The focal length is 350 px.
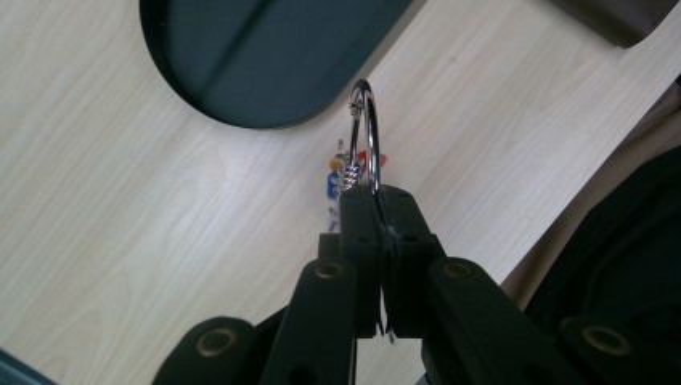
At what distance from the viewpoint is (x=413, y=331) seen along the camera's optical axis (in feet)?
0.276

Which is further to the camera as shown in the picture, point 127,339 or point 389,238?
point 127,339

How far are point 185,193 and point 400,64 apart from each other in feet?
0.642

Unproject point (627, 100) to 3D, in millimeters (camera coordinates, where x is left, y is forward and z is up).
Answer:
(-233, 278, 74)

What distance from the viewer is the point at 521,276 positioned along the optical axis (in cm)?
34.9

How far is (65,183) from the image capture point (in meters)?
0.268

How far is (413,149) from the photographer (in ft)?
0.905

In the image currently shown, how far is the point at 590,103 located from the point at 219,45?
295 mm

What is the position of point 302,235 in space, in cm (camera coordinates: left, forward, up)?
(2.9, 28.0, -3.5)

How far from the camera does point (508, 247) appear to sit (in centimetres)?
28.8

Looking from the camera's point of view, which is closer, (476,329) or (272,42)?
(476,329)

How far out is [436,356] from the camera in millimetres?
73

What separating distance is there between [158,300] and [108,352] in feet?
0.202

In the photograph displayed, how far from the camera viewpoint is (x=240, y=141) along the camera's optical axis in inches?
10.63

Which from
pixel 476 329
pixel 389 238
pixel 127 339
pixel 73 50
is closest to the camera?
pixel 476 329

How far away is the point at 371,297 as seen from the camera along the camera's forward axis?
0.268 ft

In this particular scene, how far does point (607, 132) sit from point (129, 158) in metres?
0.382

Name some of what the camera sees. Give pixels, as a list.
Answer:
- key ring (365, 137)
